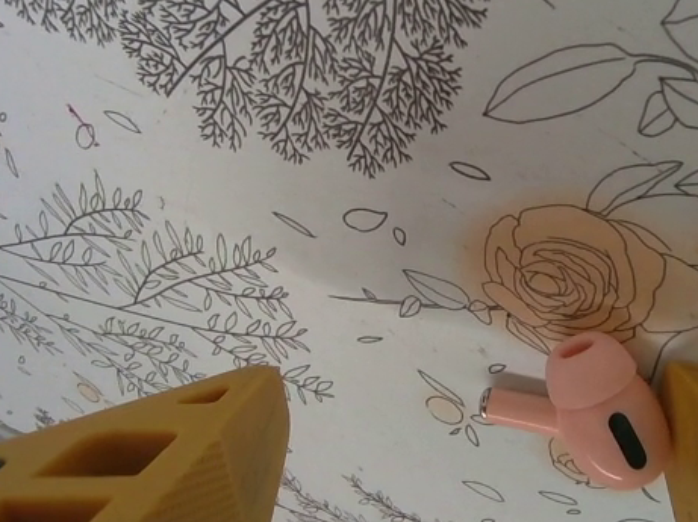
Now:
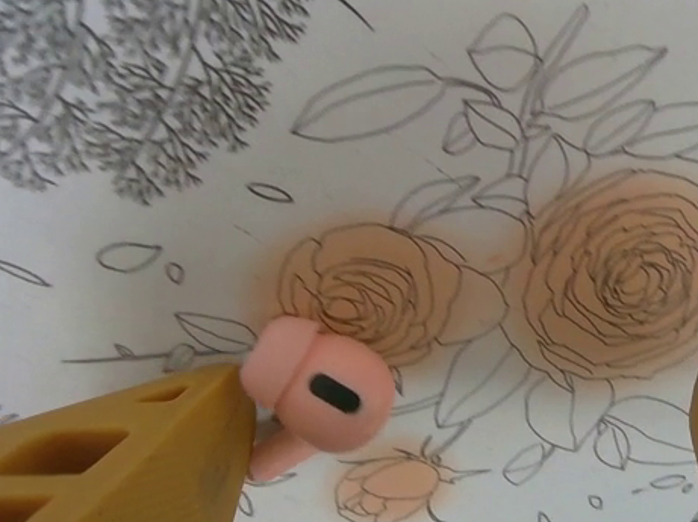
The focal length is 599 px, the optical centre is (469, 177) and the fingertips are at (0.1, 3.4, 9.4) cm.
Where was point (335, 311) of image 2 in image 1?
[537, 284]
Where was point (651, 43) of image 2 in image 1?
out of view
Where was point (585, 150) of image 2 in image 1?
out of view
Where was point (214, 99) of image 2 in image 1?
[415, 85]
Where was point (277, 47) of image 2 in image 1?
[464, 33]
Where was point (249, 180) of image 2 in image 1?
[450, 159]
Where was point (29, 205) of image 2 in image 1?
[294, 173]
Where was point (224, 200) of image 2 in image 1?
[432, 176]
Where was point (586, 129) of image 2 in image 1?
out of view
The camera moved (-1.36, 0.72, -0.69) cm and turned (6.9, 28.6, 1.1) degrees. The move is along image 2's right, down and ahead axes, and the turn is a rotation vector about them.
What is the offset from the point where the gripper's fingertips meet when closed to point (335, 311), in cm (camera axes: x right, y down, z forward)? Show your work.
Match in image 1: (537, 284)
Lens distortion: small
With the camera's turn undone = (537, 284) rotated by (-6.9, -28.6, -1.1) degrees = (225, 374)
Parallax in x = 225 - 335 = -110 px
Pixels from centre = 225 - 469 = -244 px
Depth = (focal length · move right - pixels from centre · move ahead) / parallax = (599 · (-1.36) - (-244) · (-0.69)) / (-110) = (-814.64 - 168.36) / (-110) = -983 / (-110) = 8.9 cm
Right of the camera = (x - centre x) · depth / focal length = (335 - 469) · 8.9 / 599 = -2.0 cm
Down from the camera = (y - centre y) · depth / focal length = (311 - 177) · 8.9 / 599 = 2.0 cm
From the fingertips = (right, down, depth) - fingertips = (-2.0, 2.0, 8.9) - (0.1, 3.4, 9.4) = (-2.1, -1.4, -0.5) cm
If I closed now, would that point be between the fingertips? maybe
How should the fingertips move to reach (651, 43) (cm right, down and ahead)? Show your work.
Match in image 1: out of view, so can't triangulate
Estimated depth ≈ 8.0 cm
Right of the camera = (x - centre x) · depth / focal length = (651 - 469) · 8.0 / 599 = 2.4 cm
Down from the camera = (y - centre y) · depth / focal length = (43 - 177) · 8.0 / 599 = -1.8 cm
From the fingertips = (right, down, depth) - fingertips = (2.4, -1.8, 8.0) - (0.1, 3.4, 9.4) = (2.3, -5.2, -1.4) cm
If I closed now, would that point be between the fingertips? no
